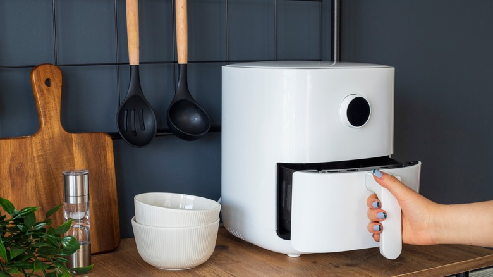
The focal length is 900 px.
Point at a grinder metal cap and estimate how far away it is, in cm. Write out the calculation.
Position in the image: (76, 186)
Endpoints: (76, 169), (76, 203)
Size in pixels = 203 - 169 = 34 px
Real size ≈ 5.2 cm
Depth = focal length × real size / size in pixels = 900 × 5.2 / 34 = 137.6 cm
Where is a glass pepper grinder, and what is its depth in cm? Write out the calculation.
Position in the image: (78, 215)
Endpoints: (75, 169), (81, 265)
Size in pixels = √((81 - 75)² + (265 - 169)²) = 96 px
Real size ≈ 15.0 cm
Depth = focal length × real size / size in pixels = 900 × 15.0 / 96 = 140.6 cm
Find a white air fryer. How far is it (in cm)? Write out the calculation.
Position in the image: (308, 155)
Endpoints: (284, 62), (335, 250)
Size in pixels = √((335 - 284)² + (250 - 62)²) = 195 px
Real size ≈ 30.7 cm
Depth = focal length × real size / size in pixels = 900 × 30.7 / 195 = 141.7 cm
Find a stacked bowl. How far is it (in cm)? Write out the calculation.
Position in the image: (175, 229)
Endpoints: (132, 223), (217, 234)
Size in pixels = √((217 - 132)² + (234 - 223)²) = 86 px
Real size ≈ 13.3 cm
Depth = focal length × real size / size in pixels = 900 × 13.3 / 86 = 139.2 cm
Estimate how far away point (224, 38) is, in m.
1.667
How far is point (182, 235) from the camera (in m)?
1.386
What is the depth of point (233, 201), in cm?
151.8
